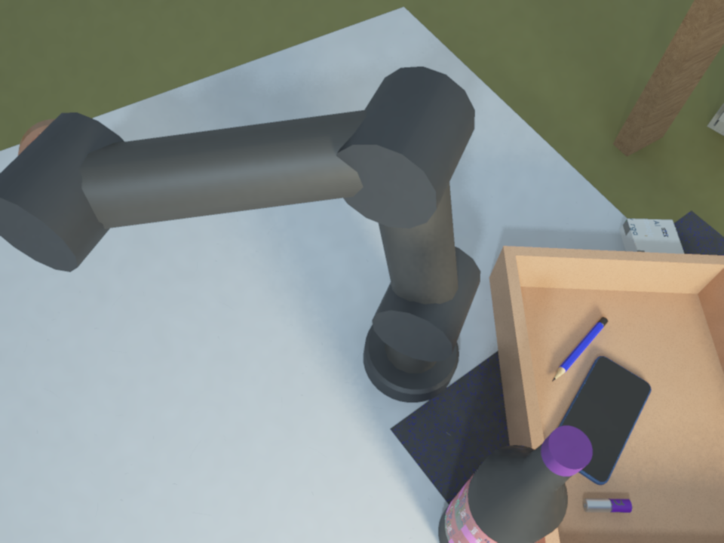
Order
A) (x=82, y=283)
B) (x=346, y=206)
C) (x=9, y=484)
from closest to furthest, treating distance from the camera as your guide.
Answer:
(x=9, y=484) → (x=82, y=283) → (x=346, y=206)

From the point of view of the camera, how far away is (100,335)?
0.781 m

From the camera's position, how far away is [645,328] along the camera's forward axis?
0.839 m

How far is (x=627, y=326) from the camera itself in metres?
0.838

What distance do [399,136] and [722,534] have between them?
0.587 meters

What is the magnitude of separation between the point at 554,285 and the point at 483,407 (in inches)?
8.03

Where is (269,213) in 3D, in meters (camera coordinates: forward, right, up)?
(0.900, -0.130, 0.082)

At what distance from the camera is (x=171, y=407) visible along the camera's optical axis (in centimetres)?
73.9

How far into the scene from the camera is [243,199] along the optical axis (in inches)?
19.37

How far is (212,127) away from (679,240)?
697 mm

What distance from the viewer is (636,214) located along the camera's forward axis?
2.100m

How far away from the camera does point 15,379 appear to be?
743mm

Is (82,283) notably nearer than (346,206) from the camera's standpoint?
Yes

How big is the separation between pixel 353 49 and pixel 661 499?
822mm

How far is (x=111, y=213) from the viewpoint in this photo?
491 mm

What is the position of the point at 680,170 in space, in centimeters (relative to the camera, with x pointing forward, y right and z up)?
(222.4, 110.4, 35.1)

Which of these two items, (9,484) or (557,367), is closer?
(9,484)
